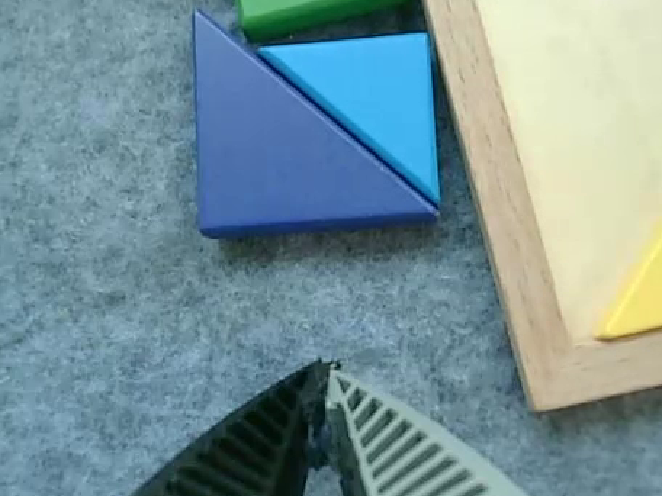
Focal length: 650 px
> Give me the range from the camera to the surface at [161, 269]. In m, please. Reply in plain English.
The surface at [161, 269] is at a depth of 0.141 m.
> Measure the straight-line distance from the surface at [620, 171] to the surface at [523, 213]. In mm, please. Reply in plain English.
A straight line from the surface at [620, 171] to the surface at [523, 213] would be 22 mm long.
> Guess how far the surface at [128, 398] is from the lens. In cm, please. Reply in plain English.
From the lens, the surface at [128, 398] is about 13.8 cm away.
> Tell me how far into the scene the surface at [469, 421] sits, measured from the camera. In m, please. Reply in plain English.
Seen from the camera, the surface at [469, 421] lies at a depth of 0.126 m.
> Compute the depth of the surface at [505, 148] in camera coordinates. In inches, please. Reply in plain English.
The range from the camera to the surface at [505, 148] is 4.9 in.
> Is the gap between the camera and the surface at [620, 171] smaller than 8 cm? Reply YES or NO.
NO.
